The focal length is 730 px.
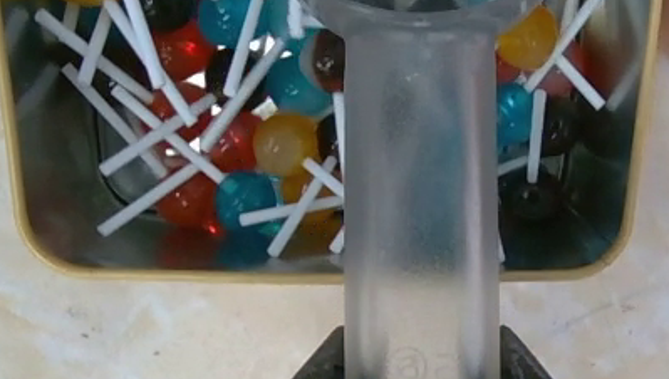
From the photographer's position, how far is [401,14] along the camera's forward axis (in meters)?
0.124

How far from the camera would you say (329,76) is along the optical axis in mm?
159

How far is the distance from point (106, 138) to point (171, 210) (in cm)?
2.1

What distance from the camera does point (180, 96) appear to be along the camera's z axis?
6.30 inches

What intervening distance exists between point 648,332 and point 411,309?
0.380 ft

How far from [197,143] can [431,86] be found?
6.4cm

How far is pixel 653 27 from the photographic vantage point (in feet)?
0.417

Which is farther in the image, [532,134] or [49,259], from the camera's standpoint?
[532,134]

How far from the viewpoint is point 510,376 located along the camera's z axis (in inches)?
4.27

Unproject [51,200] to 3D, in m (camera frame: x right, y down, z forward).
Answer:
(-0.053, 0.002, 0.148)

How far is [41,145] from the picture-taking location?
0.145m

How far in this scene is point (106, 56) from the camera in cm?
15.9

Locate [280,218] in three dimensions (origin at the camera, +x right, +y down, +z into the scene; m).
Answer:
(-0.011, 0.007, 0.163)

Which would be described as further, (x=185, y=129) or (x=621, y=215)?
(x=185, y=129)

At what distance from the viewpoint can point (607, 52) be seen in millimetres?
148

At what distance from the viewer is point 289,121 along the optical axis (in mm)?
164

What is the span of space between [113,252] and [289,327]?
6.0 centimetres

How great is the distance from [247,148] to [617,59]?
82 millimetres

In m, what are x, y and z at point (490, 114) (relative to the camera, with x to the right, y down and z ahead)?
(0.027, -0.013, 0.123)

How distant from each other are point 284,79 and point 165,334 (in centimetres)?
7.8

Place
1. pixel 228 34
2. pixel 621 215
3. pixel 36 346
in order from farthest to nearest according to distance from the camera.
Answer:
pixel 36 346, pixel 228 34, pixel 621 215

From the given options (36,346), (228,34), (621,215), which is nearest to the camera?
(621,215)

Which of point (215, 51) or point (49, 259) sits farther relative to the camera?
point (215, 51)
